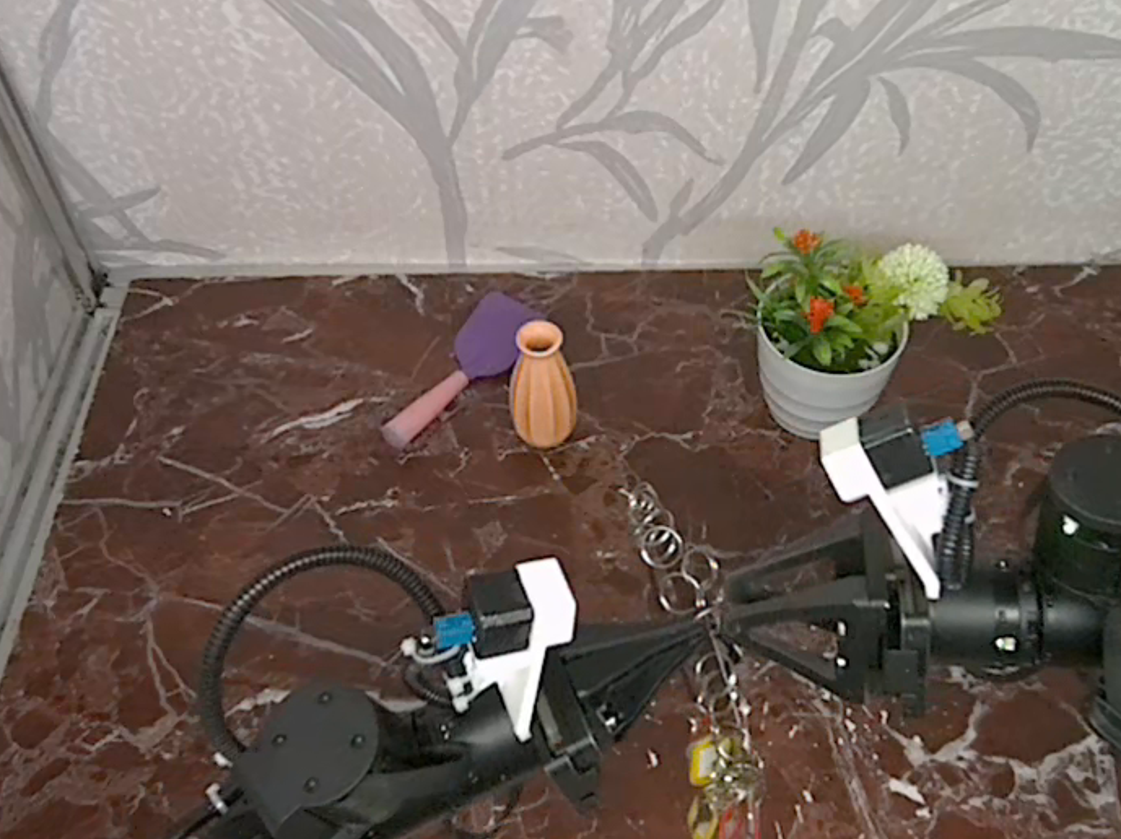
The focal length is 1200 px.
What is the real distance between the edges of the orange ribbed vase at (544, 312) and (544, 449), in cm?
12.7
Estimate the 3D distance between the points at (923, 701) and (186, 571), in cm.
67.3
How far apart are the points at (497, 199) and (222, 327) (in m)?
0.302
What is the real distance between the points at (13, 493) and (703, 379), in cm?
65.8
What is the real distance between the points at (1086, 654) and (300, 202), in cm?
88.5
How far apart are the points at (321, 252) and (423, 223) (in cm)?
11.7
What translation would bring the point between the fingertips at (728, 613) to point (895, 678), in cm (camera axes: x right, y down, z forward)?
7.6, 2.2, -4.8
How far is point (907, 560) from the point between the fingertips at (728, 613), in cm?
10.1
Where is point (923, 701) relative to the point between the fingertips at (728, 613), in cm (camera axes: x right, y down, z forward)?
8.9, 3.3, -4.9
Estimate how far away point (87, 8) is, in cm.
103.4
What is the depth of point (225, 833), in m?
0.591
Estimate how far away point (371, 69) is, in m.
1.084
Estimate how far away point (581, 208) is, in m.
1.215
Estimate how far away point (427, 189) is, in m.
1.191
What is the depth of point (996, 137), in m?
1.155
